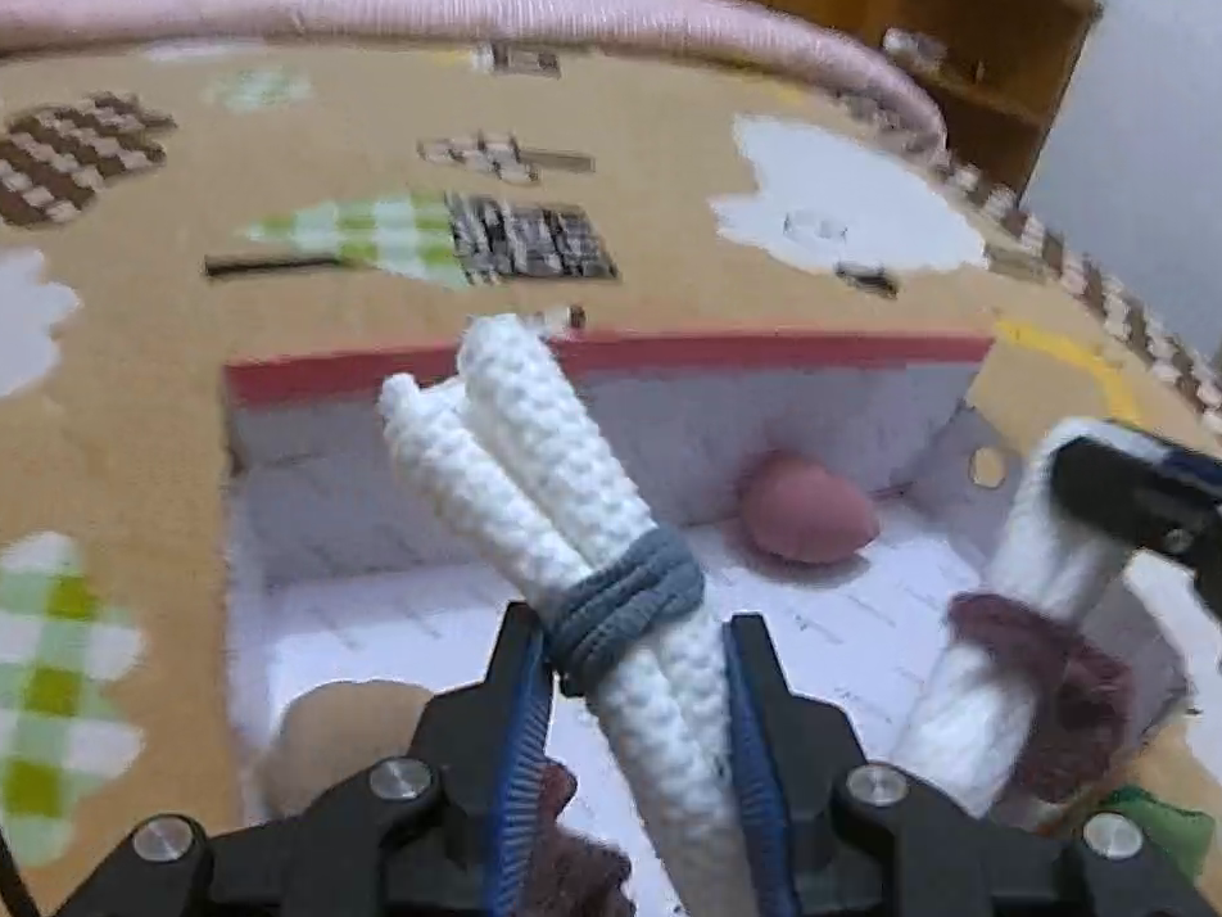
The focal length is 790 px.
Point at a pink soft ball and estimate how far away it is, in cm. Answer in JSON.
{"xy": [809, 510], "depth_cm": 27.5}
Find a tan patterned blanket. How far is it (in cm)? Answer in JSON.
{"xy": [19, 324], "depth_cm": 31.2}
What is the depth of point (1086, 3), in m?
1.452
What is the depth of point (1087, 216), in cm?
162.9
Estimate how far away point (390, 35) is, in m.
0.792
